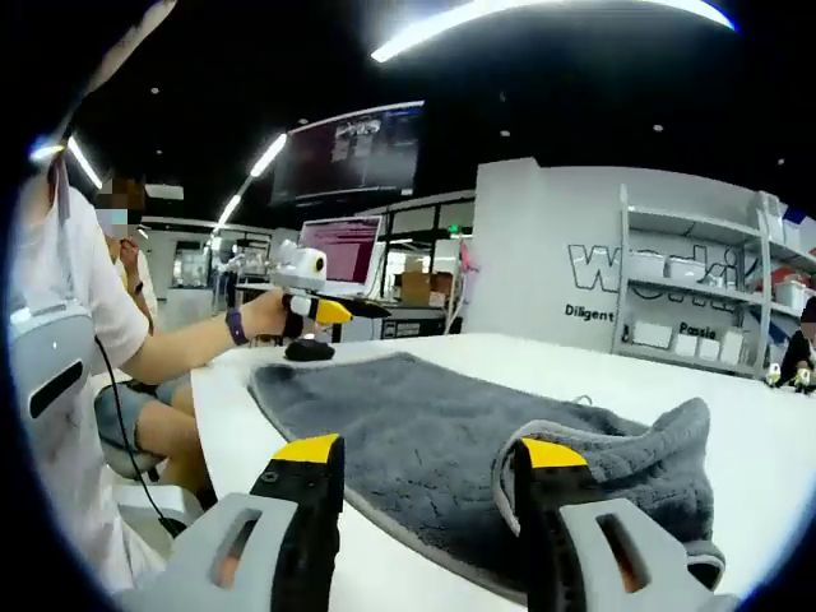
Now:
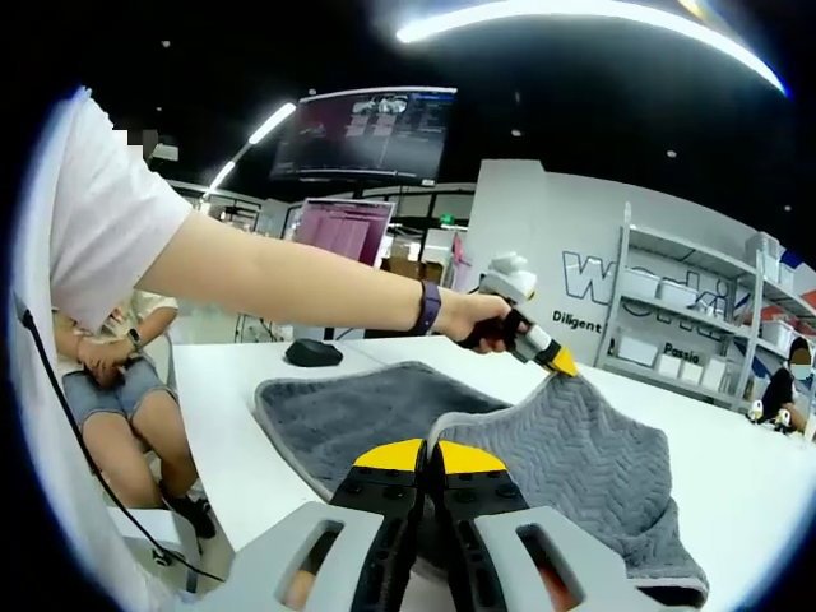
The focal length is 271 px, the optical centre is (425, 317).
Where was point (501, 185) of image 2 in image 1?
[499, 187]
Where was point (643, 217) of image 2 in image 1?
[640, 197]
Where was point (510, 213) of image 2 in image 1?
[511, 213]
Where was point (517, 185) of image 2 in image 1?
[514, 185]
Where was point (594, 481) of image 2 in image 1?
hidden
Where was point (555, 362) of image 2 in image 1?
moved
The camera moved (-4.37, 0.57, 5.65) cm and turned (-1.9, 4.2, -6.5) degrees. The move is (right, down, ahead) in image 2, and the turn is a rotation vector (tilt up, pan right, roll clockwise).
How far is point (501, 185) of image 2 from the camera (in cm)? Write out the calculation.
Match in image 1: (499, 187)
Lens distortion: too large to triangulate
Depth by eye: about 255.2 cm
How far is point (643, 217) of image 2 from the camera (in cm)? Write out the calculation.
Match in image 1: (640, 197)
Lens distortion: too large to triangulate
Depth by eye: about 189.1 cm
